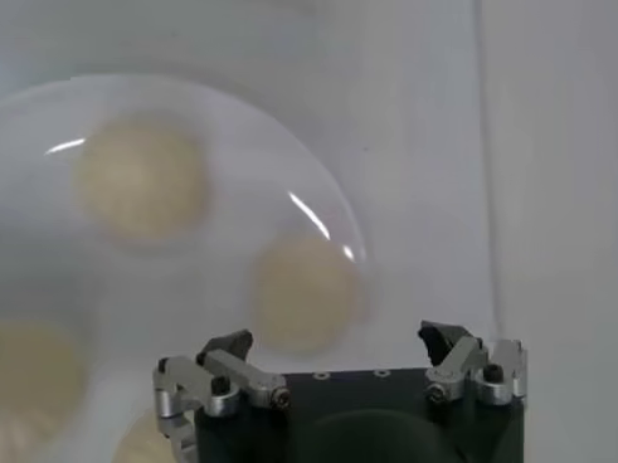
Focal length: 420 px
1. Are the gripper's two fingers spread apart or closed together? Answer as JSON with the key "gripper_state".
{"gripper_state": "spread apart"}
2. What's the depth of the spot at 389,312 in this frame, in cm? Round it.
Looks like 37 cm.
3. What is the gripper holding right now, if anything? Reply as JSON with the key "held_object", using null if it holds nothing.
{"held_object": null}
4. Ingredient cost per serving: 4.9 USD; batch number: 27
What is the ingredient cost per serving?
4.9 USD per serving
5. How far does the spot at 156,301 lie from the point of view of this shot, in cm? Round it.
The depth is 29 cm.
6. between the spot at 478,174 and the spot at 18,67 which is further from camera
The spot at 478,174 is the more distant one.
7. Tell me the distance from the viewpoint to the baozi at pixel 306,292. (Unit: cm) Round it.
The depth is 34 cm.
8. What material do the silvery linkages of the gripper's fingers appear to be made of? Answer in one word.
Metal
